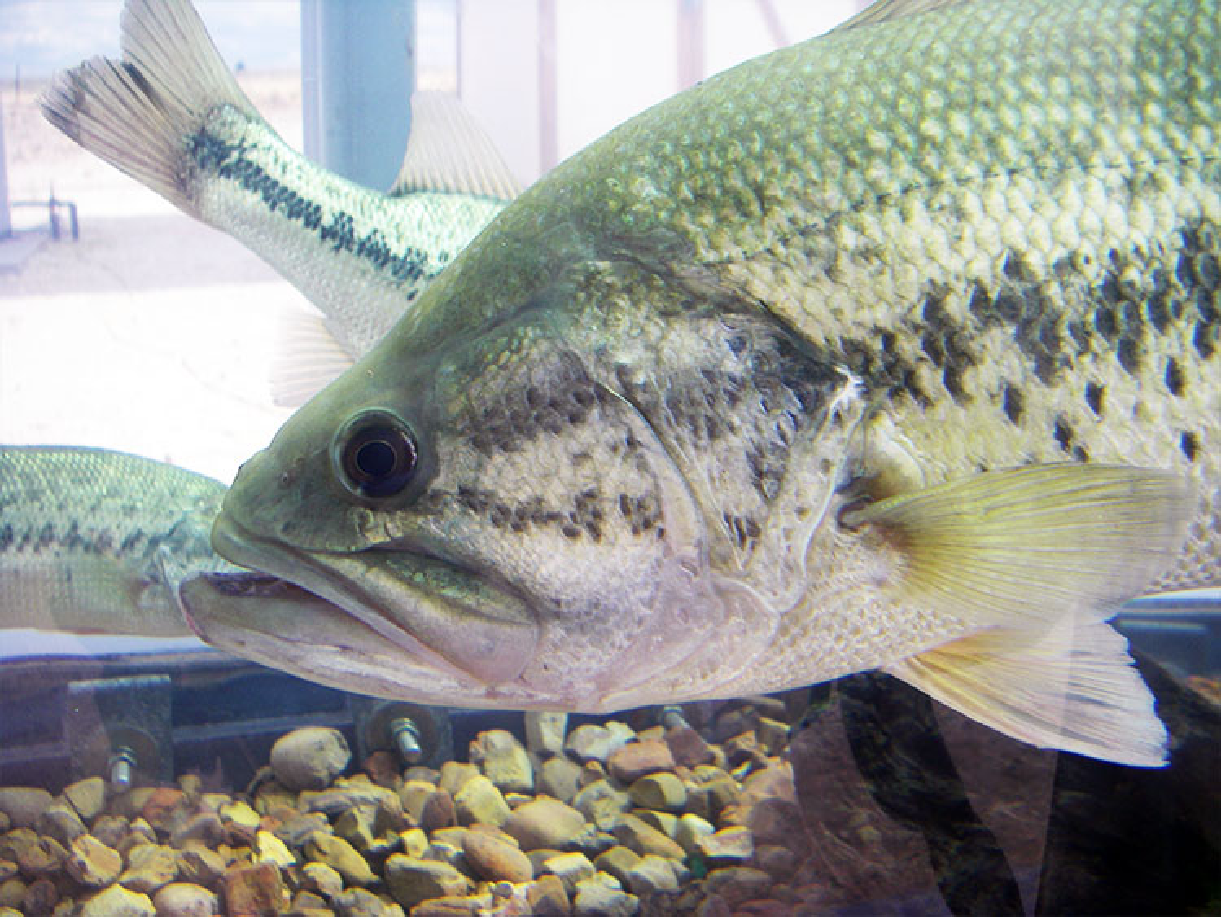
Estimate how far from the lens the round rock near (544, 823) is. Somewhere near 475mm.
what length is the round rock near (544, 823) I'd put the round rock near (544, 823) at 28mm.
